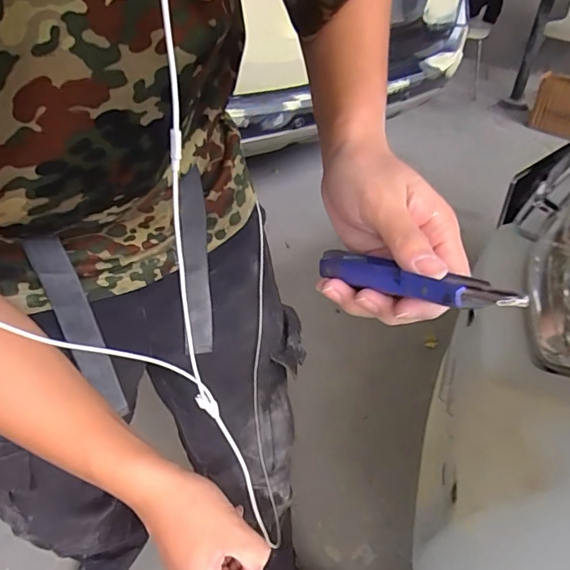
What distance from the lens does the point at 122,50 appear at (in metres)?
0.266

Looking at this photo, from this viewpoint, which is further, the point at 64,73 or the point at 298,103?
the point at 298,103

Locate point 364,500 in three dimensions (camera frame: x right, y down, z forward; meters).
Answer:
(0.180, 0.488, 1.120)

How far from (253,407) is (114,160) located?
0.390 meters

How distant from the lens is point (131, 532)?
81.8 centimetres

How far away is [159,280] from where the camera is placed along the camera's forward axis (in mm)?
520

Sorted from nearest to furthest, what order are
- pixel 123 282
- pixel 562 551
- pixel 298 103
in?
pixel 562 551
pixel 123 282
pixel 298 103

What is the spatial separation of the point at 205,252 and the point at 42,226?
0.686ft

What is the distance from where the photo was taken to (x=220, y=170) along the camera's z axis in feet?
1.763

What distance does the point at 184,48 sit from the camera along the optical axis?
0.284 metres

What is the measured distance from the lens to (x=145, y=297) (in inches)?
20.57

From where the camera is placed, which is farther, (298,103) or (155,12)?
(298,103)

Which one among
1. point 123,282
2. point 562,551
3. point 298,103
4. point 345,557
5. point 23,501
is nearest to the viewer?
point 562,551

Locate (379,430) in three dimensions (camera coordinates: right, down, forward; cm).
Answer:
(25.3, 39.1, 132.8)

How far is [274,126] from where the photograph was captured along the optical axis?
1.474 metres

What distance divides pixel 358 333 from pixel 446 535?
1.144 m

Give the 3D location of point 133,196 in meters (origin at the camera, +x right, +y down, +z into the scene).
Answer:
(-0.115, -0.067, 0.377)

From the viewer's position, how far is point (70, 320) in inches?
19.22

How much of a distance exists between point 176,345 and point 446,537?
0.342 m

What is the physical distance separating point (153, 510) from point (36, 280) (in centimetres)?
23.6

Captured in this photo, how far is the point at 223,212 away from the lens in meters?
0.549

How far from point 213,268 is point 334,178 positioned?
0.913 ft

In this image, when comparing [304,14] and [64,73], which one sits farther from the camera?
[304,14]
